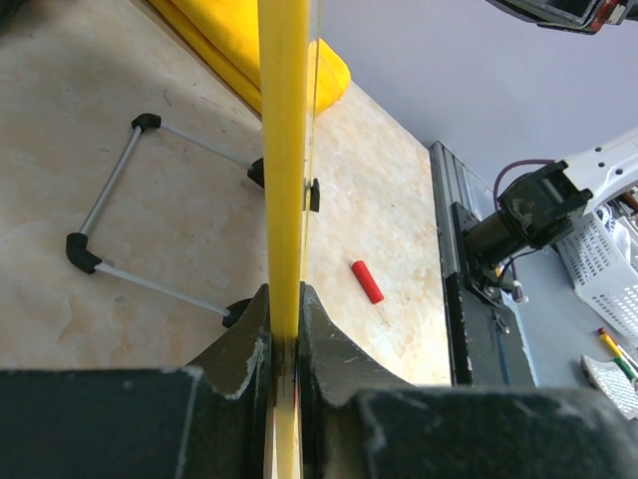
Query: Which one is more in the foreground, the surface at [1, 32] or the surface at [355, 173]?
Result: surface at [1, 32]
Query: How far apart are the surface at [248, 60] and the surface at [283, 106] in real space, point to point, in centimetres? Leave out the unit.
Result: 41.6
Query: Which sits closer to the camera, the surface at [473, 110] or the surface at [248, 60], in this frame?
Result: surface at [248, 60]
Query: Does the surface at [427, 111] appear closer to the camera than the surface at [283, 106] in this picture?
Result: No
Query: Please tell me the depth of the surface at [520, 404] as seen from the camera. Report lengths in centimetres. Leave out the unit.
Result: 3.4
